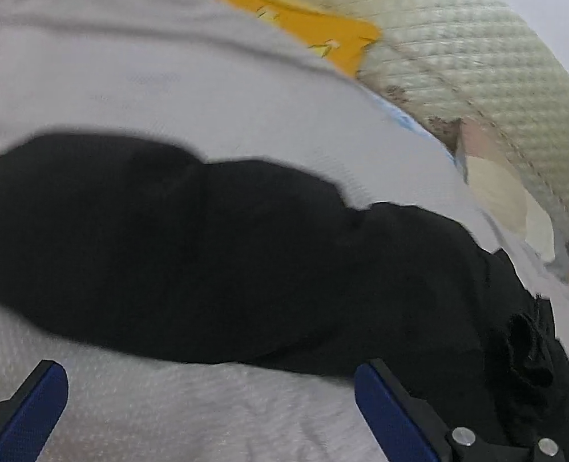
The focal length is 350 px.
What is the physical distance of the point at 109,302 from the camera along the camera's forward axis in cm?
18.4

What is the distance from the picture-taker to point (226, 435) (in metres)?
0.204

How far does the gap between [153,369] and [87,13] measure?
542mm

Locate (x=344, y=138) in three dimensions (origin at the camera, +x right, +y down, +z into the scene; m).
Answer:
(0.095, -0.140, 0.523)

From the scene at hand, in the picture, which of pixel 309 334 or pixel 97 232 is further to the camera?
pixel 309 334

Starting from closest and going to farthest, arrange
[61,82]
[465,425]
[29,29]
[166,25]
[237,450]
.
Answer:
[237,450], [465,425], [61,82], [29,29], [166,25]

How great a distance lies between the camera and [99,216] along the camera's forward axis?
0.585ft

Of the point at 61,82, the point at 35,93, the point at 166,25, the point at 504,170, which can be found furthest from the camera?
the point at 504,170

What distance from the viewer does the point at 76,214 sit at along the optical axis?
17.1 centimetres

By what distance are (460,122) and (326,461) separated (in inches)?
39.58

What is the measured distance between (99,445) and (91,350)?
62mm

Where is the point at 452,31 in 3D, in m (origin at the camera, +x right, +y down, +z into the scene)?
(0.514, -0.572, 0.812)

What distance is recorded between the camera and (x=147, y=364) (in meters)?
0.205

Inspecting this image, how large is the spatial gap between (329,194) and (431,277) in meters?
0.111

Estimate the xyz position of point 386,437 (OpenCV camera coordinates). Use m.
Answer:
(0.034, 0.060, 0.090)

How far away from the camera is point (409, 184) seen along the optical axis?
541 mm

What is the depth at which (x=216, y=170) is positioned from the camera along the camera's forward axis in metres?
0.237

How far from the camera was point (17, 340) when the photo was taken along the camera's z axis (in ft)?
0.525

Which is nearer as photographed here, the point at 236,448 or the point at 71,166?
the point at 71,166

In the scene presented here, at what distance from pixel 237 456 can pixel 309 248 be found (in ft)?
0.482

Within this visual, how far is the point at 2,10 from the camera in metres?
0.339

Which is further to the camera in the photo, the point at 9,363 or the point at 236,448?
the point at 236,448

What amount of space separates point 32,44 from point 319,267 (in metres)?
0.459
